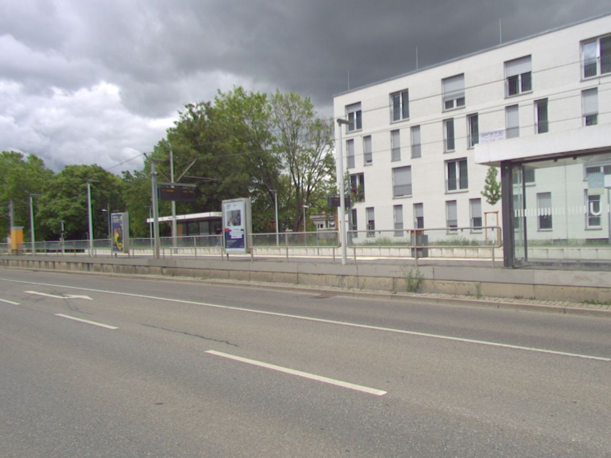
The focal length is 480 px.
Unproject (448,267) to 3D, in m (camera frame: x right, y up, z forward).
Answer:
(3.72, -0.99, 12.13)

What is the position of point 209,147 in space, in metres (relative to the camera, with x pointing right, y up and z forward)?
(-8.82, 7.47, 45.87)

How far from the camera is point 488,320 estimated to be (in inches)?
345

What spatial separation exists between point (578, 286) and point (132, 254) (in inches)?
763

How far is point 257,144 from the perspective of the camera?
5404 cm

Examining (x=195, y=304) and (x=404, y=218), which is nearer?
(x=195, y=304)

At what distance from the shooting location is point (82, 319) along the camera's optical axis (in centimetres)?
1112

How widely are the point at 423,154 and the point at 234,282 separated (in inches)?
948

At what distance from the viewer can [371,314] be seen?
33.4 ft

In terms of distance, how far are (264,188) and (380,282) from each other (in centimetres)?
4346

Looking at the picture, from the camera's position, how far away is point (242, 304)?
42.4 feet

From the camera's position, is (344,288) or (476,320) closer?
(476,320)

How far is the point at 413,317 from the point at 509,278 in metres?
2.22

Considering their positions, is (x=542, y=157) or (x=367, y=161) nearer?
(x=542, y=157)

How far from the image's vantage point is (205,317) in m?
10.8

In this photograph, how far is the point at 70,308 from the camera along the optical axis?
13550mm

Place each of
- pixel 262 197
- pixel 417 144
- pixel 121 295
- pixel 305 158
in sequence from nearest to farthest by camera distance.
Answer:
1. pixel 121 295
2. pixel 417 144
3. pixel 305 158
4. pixel 262 197

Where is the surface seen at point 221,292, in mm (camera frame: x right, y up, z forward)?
(-2776, -2066, 16305)

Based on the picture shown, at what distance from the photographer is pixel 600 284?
8.45m

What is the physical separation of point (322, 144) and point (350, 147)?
52.3 feet

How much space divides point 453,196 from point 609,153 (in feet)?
88.1

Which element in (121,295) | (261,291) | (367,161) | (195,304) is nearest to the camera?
(195,304)

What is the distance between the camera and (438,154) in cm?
3558
